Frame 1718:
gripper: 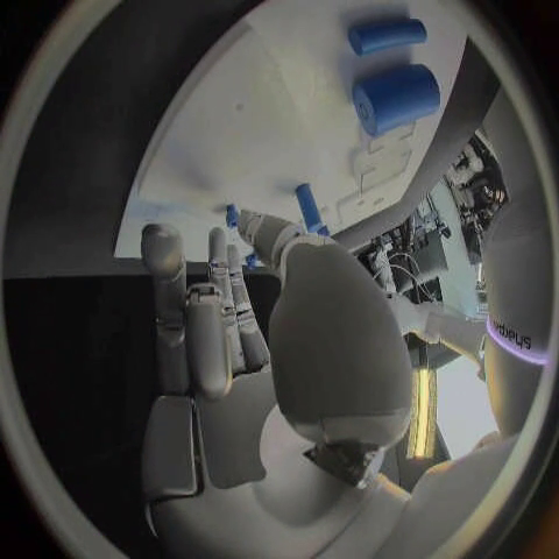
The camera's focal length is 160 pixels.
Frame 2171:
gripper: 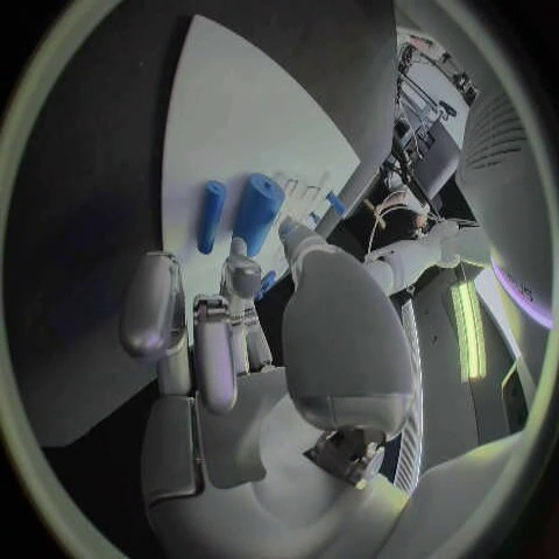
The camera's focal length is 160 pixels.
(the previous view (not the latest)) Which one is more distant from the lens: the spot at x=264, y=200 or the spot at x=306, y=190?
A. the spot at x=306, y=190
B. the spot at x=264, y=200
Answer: B. the spot at x=264, y=200
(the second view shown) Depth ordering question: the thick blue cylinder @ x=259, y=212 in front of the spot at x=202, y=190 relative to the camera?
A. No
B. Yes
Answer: A. No
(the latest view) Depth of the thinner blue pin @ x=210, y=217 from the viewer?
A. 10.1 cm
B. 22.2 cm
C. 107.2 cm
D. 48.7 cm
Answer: A. 10.1 cm
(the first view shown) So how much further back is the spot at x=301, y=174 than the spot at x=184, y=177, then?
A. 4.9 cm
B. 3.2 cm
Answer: A. 4.9 cm
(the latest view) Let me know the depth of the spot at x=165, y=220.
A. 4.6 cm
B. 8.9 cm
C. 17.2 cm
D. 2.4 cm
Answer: B. 8.9 cm
